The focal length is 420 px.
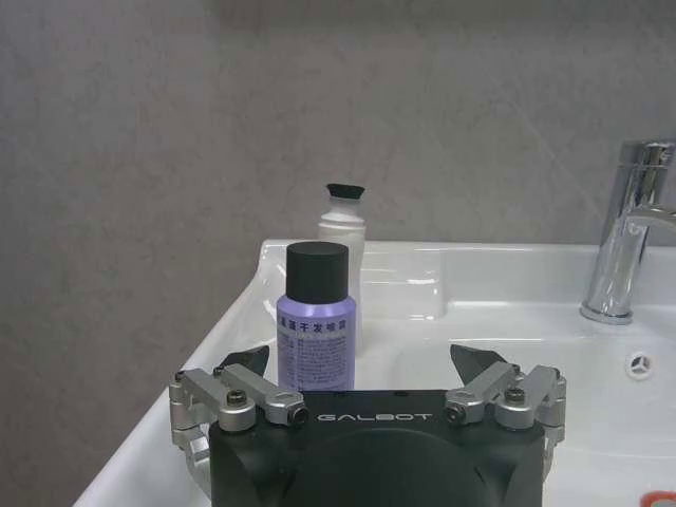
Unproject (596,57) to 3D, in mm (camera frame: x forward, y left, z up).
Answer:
(451, -281, 222)

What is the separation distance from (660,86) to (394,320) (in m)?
0.395

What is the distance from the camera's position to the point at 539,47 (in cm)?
45.0

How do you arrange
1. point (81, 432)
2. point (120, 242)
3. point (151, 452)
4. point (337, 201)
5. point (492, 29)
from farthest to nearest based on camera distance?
1. point (81, 432)
2. point (120, 242)
3. point (492, 29)
4. point (337, 201)
5. point (151, 452)

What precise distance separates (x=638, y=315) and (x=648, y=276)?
0.058 meters

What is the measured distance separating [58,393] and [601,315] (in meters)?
0.704

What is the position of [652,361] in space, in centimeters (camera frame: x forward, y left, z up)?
(40.5, -30.7, -10.1)

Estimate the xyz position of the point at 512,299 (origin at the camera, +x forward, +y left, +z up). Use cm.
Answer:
(48.8, -20.3, -4.8)

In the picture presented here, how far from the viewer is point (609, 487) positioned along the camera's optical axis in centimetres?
36.9

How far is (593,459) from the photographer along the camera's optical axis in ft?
1.273

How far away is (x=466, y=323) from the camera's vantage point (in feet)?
1.447

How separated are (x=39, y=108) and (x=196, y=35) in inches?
8.19

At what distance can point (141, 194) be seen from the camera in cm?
50.3

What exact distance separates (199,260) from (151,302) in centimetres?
9.0

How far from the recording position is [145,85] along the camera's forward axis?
1.545 ft

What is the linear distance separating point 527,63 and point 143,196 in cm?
47.1

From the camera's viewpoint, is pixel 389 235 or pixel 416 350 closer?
pixel 416 350

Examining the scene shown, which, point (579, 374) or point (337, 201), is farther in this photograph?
point (579, 374)

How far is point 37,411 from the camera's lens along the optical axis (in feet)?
1.920

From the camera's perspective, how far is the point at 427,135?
474 millimetres

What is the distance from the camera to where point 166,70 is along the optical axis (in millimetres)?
466

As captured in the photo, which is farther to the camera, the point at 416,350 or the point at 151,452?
the point at 416,350

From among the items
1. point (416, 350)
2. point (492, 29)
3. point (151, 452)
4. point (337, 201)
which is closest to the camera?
point (151, 452)
